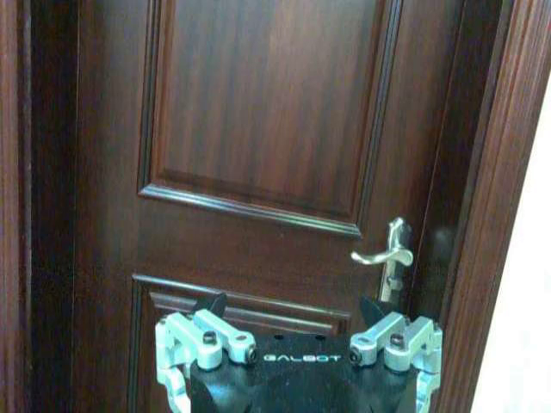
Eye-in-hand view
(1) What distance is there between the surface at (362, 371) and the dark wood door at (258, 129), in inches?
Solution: 17.9 in.
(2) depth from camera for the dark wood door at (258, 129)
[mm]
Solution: 546 mm.
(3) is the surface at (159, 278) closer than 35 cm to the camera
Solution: No.
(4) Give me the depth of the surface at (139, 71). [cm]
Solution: 52.2 cm.
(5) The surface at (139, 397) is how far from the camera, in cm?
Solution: 60.6 cm.
